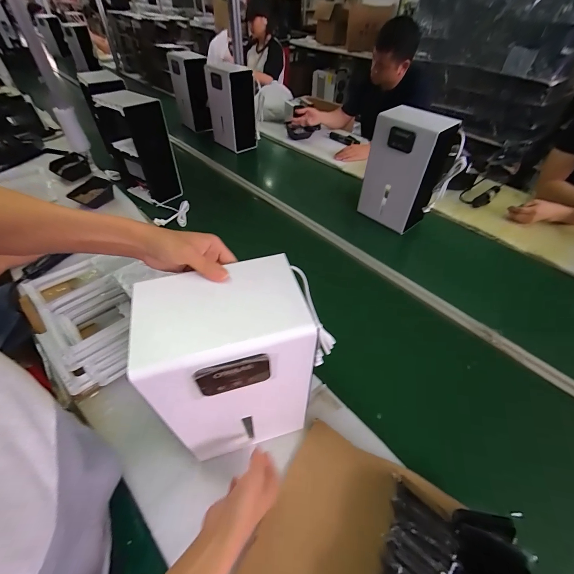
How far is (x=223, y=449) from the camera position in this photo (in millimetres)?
522

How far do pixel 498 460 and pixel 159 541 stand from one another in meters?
0.622

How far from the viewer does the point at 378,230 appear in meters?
1.144

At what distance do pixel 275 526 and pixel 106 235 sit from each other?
1.811 feet

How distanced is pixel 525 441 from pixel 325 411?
1.276 ft

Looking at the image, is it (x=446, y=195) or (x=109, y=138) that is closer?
(x=109, y=138)

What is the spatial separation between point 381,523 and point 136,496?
0.410m

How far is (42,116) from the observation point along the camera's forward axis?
1.842 metres

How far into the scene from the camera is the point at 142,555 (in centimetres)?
46.3

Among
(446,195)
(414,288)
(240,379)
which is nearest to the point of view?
(240,379)

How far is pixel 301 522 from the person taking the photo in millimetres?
512

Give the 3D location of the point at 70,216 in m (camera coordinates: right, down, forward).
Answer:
(-0.271, -0.088, 0.367)

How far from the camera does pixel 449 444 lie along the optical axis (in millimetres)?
608

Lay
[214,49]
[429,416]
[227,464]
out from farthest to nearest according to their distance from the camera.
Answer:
[214,49] → [429,416] → [227,464]

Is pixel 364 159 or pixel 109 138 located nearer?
pixel 109 138

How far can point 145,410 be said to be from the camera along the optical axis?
60.4 cm

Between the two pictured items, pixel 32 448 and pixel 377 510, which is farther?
pixel 377 510

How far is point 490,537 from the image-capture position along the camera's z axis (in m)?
0.425

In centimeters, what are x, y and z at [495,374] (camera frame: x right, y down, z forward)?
(45.7, 19.2, 64.2)

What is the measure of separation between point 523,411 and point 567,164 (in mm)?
1058

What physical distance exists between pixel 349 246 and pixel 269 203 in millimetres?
416

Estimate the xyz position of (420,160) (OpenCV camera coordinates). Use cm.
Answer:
(42.2, -39.9, 92.3)

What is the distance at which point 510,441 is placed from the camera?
0.577 metres
